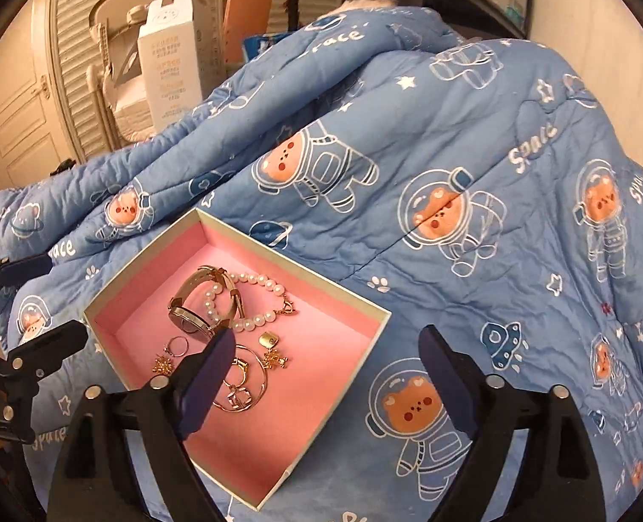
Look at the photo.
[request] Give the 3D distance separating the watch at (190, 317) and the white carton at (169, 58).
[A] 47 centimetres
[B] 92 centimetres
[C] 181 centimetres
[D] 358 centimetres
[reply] [A] 47 centimetres
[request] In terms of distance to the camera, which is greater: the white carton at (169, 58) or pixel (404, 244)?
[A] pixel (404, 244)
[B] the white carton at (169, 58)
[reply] [B] the white carton at (169, 58)
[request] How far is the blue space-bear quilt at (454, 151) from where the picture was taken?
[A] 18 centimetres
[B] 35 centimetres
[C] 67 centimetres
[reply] [A] 18 centimetres
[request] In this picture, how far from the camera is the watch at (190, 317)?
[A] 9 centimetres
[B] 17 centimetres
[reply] [B] 17 centimetres
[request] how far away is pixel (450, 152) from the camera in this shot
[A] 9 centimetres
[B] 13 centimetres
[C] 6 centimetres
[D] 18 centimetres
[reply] [D] 18 centimetres
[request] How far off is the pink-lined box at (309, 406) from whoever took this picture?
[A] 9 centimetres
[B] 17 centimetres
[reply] [B] 17 centimetres
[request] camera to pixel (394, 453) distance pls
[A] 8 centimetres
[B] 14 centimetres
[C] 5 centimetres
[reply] [B] 14 centimetres
